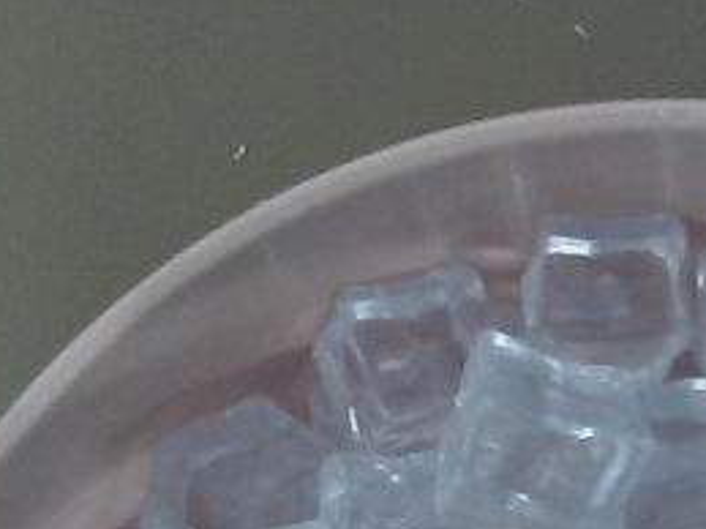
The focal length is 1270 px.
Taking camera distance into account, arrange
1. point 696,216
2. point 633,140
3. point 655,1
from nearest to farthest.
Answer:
point 633,140, point 696,216, point 655,1

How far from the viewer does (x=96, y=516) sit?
0.602ft

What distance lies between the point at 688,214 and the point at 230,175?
101 mm

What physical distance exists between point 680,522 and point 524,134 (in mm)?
68

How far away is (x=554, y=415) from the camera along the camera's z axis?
0.576 feet

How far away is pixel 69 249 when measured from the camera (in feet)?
0.81

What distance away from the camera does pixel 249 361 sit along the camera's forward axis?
18.6cm

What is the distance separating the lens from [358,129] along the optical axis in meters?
0.24

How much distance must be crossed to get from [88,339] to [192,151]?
0.10 metres

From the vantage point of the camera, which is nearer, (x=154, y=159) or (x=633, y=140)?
(x=633, y=140)

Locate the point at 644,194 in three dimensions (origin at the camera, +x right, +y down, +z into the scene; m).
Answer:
(0.038, -0.009, 0.166)

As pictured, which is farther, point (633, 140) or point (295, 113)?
point (295, 113)

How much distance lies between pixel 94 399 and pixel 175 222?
0.09 m

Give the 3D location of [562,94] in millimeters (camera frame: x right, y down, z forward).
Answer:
(40, -33, 242)

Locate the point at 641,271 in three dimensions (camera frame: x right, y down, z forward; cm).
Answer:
(4.1, 0.1, 17.8)

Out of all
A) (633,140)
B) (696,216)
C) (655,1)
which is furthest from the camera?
(655,1)

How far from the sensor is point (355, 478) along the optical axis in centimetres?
17.9

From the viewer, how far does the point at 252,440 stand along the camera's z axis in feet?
0.62

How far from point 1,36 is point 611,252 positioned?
0.440 feet

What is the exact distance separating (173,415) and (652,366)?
0.07 meters

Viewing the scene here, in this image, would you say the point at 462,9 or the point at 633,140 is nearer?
the point at 633,140

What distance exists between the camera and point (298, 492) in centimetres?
18.5

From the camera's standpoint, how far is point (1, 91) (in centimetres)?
25.0
